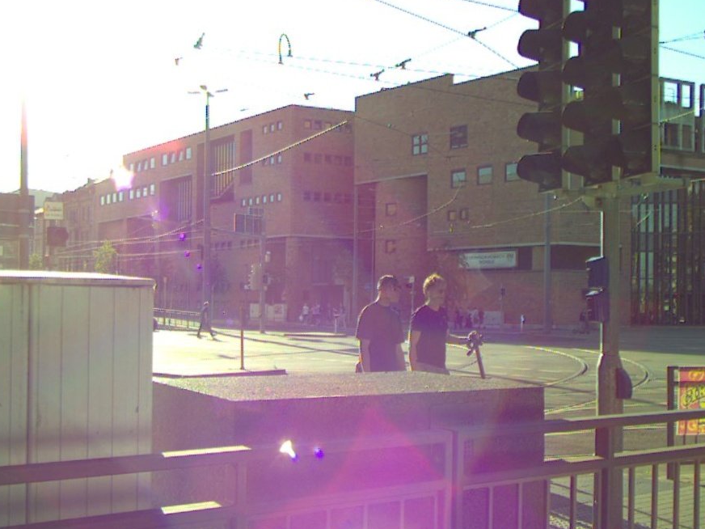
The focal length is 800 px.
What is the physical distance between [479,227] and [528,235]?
14.4ft

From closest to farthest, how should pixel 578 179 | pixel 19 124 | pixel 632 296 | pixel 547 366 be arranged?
1. pixel 578 179
2. pixel 547 366
3. pixel 19 124
4. pixel 632 296

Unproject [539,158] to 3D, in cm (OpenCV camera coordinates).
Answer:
(119, -66, 549)

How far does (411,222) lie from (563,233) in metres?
14.6

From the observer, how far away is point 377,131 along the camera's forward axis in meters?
77.2

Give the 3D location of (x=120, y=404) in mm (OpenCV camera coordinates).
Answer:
(-3392, 1958, 11204)

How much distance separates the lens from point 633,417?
11.6 m

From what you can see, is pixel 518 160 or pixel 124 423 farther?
pixel 124 423

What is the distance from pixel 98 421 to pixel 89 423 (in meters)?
0.31

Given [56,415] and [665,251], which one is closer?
[56,415]

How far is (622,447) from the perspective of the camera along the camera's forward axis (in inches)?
364

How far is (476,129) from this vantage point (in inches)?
2761

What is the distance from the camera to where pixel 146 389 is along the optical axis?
43.5 ft

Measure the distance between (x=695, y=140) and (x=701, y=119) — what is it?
1918 millimetres

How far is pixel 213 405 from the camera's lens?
1150cm

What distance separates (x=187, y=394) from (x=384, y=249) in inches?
2511

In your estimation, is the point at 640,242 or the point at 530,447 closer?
the point at 530,447

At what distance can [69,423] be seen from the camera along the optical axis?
30.5ft

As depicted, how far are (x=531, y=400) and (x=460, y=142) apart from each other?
59.4m

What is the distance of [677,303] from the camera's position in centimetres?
7019

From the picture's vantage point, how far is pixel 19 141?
3081 centimetres

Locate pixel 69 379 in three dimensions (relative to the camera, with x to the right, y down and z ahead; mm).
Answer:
(-5371, 2100, 14441)

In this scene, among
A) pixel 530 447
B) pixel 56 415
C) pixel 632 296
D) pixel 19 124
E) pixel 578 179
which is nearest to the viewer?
pixel 578 179
